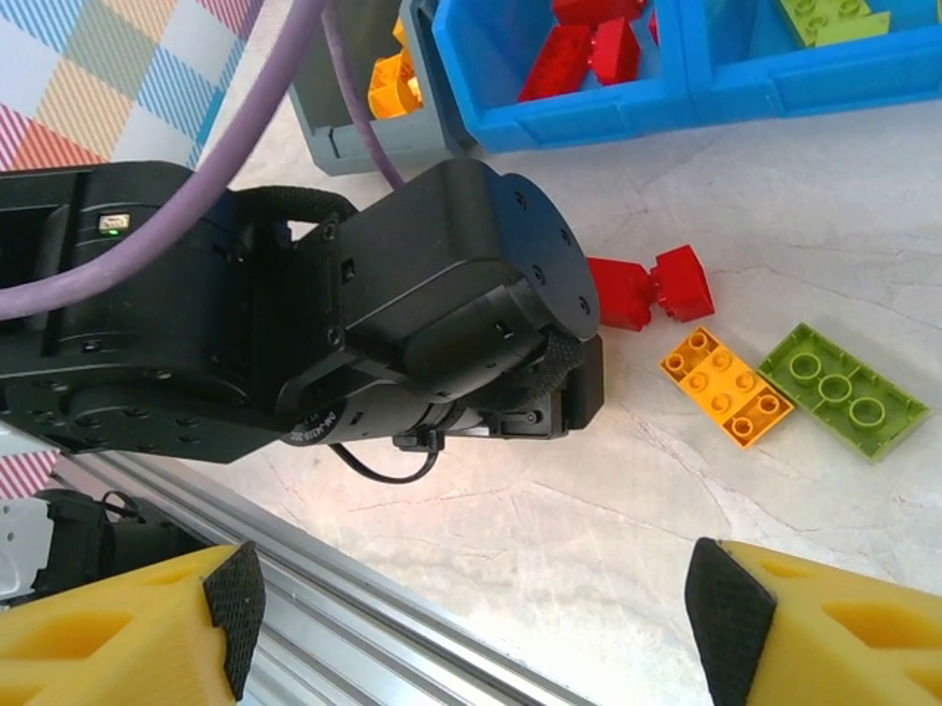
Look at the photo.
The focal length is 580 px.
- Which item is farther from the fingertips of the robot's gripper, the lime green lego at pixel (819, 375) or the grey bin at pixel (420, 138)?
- the grey bin
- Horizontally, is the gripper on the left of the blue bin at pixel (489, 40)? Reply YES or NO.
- YES
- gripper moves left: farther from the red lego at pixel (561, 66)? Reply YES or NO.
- YES
